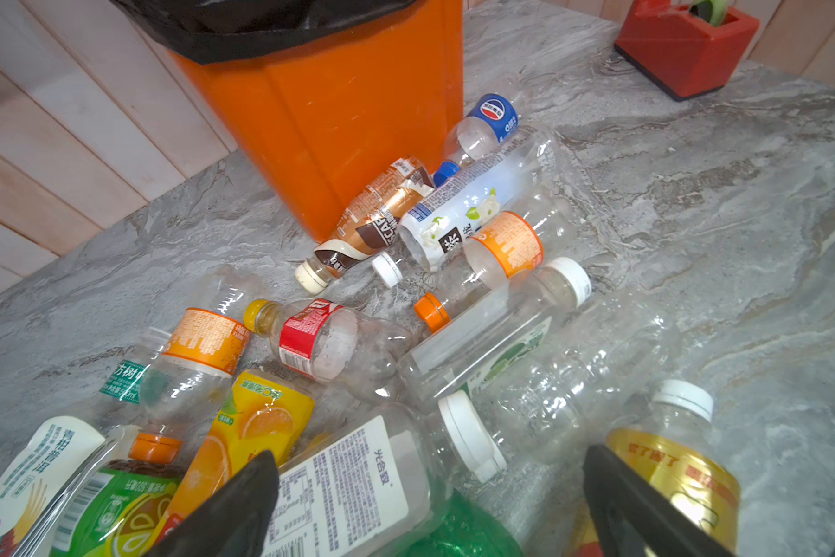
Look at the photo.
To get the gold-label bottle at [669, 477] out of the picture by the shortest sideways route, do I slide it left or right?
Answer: Right.
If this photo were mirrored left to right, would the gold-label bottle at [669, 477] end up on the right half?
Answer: No.
